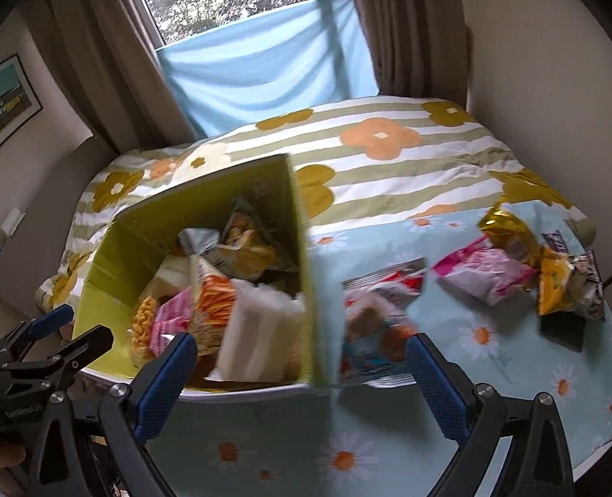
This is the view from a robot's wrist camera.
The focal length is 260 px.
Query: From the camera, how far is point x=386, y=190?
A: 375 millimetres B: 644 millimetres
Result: B
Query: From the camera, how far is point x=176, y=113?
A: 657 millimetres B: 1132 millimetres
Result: B
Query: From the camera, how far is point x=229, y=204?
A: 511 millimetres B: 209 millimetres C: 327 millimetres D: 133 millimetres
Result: C
